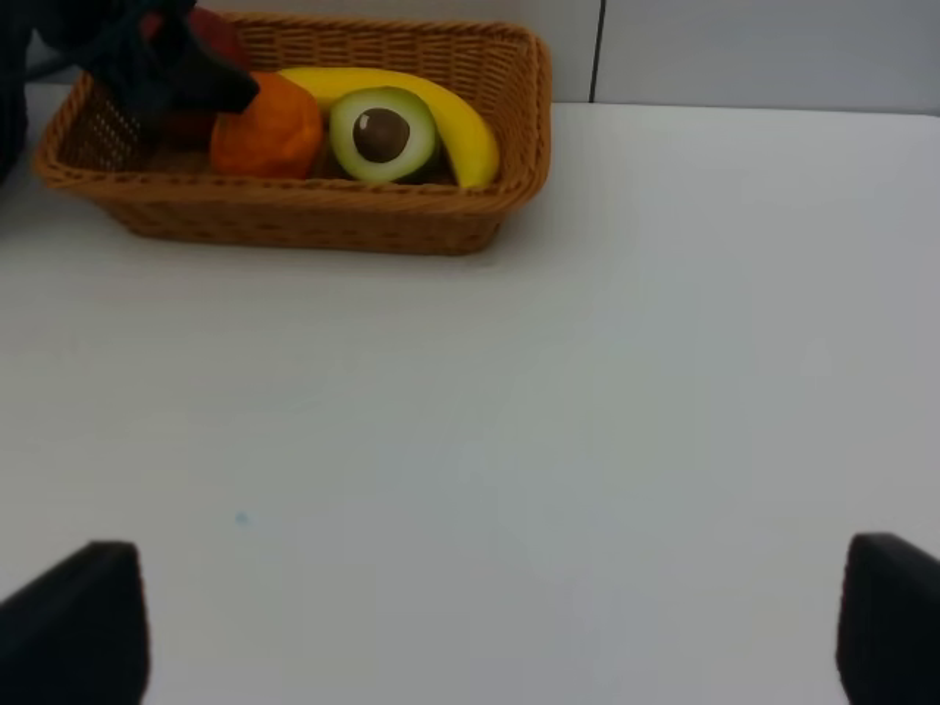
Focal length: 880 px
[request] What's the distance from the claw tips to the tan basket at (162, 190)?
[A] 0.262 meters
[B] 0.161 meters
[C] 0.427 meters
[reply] C
